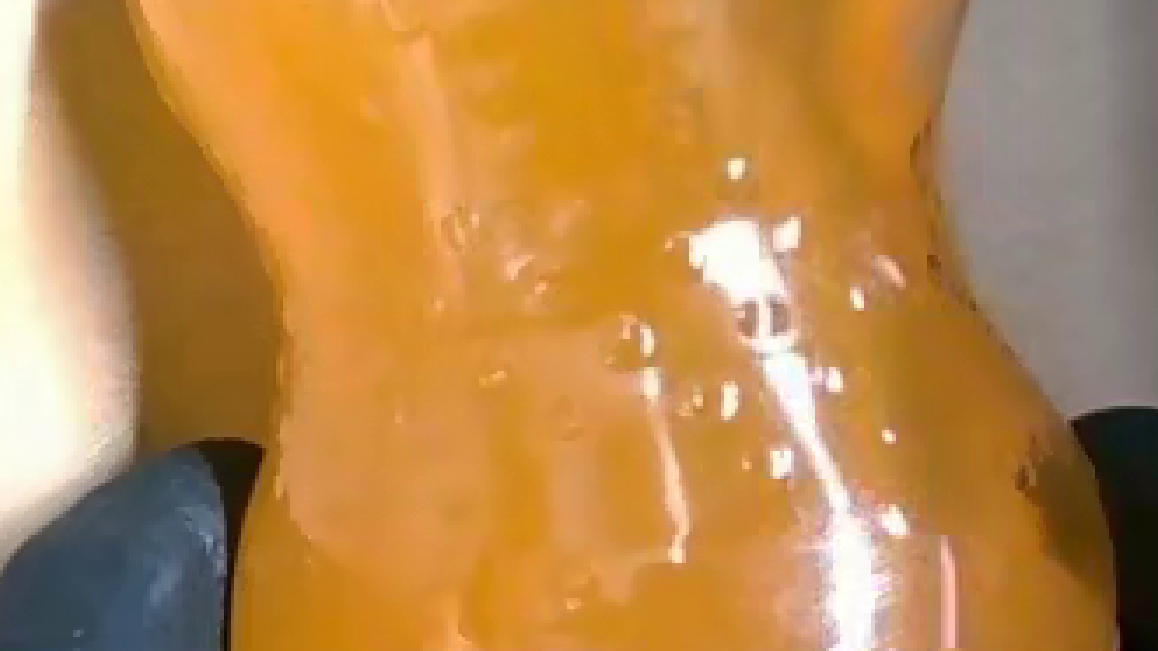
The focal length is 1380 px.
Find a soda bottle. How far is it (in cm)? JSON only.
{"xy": [680, 638], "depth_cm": 7.2}
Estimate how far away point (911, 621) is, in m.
0.07
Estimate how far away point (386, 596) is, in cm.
7.8
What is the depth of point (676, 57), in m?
0.08
